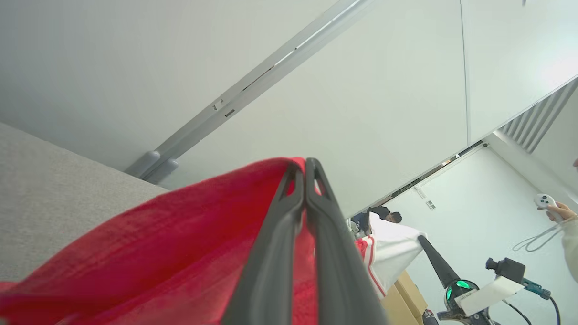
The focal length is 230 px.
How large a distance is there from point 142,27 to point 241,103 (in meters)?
0.29

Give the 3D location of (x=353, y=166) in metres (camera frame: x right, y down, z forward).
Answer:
(0.300, 0.017, 1.082)

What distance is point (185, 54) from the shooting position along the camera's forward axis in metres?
0.55

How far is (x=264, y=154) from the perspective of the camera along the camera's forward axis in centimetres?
85.2

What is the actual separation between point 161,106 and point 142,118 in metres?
0.06

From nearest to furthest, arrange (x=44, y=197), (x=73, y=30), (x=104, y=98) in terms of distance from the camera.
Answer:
(x=44, y=197)
(x=73, y=30)
(x=104, y=98)

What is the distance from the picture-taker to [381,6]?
609 millimetres

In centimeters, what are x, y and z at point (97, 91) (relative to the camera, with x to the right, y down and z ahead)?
(-45.2, -16.8, 53.7)

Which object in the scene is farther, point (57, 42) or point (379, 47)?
point (379, 47)

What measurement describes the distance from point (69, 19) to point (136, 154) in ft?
1.23

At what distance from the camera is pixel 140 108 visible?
0.60 m

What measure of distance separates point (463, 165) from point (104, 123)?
3.58 m

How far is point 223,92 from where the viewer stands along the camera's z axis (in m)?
0.65

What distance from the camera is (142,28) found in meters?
0.48

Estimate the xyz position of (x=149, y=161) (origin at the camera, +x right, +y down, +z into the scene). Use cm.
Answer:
(-43.3, -0.5, 72.7)

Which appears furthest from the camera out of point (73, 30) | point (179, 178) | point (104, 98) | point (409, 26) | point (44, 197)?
point (179, 178)

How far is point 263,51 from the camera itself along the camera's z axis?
60.9 cm

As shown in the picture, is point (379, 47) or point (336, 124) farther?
point (336, 124)

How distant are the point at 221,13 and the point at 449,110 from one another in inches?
39.02

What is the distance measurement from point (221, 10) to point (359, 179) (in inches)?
37.07

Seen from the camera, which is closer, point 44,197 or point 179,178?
point 44,197

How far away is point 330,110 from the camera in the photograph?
31.94 inches

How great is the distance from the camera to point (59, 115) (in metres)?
0.55
